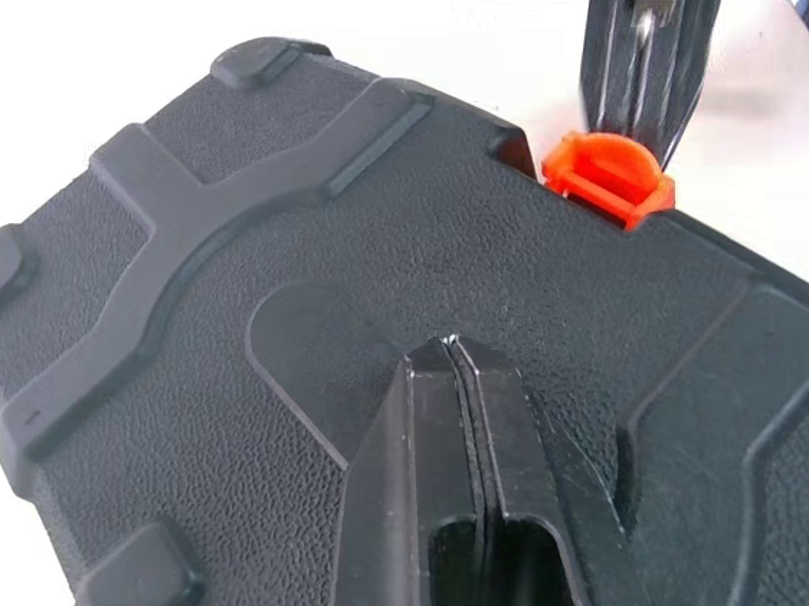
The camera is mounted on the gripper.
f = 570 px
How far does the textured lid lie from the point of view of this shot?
The camera is 14.0 cm from the textured lid.
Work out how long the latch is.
Best guess, 2.9 cm.
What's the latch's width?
Probably around 1.7 cm.
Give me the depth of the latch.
Roughly 12.5 cm from the viewpoint.
